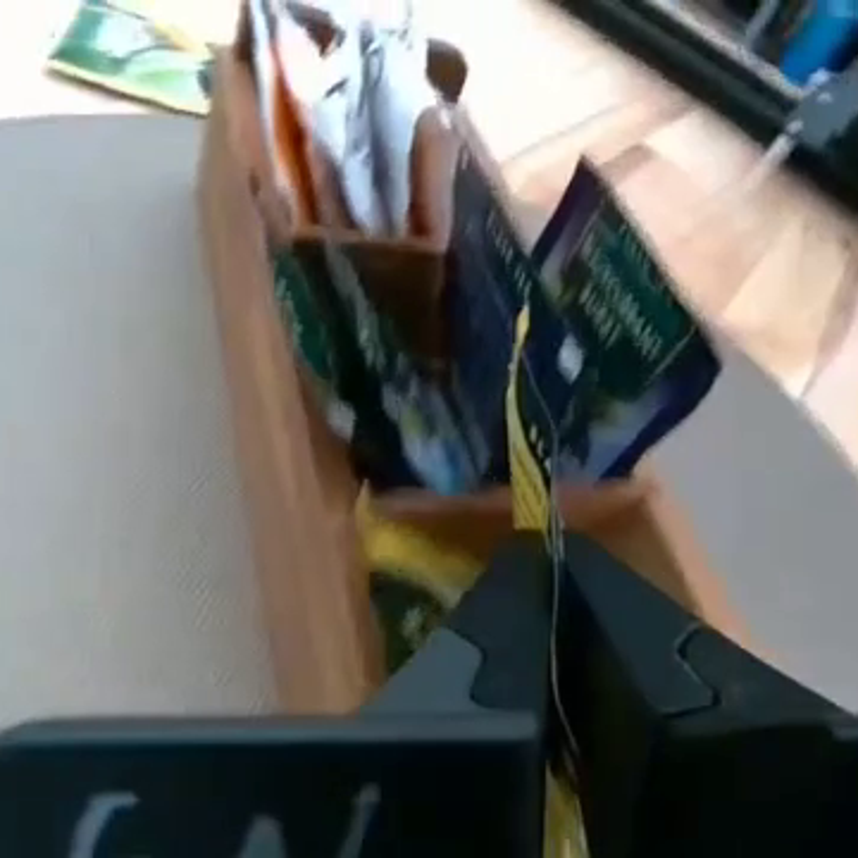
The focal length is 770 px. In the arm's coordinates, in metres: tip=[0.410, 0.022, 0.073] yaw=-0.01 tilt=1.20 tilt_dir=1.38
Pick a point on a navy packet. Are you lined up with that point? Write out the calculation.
Navy packet: pixel (613, 334)
Where the gripper would land, going straight down: (376, 768)
Error right in the image ≈ 0.021 m
Error up in the image ≈ 0.071 m
Image right, in the arm's axes = (cos(yaw), sin(yaw)) = (cos(-0.01), sin(-0.01)) = (1.000, -0.010)
Image up, in the arm's axes = (-sin(yaw), cos(yaw)) = (0.010, 1.000)
Move = error right × image right + error up × image up = 0.021 × (1.000, -0.010) + 0.071 × (0.010, 1.000) = (0.022, 0.071) m
Goal = tip + move = (0.410, 0.022) + (0.022, 0.071) = (0.432, 0.093) m
Distance to move = √(0.022² + 0.071²) = 0.074 m
Lined up (within 0.02 m)? 0.074 ≥ 0.02, so no
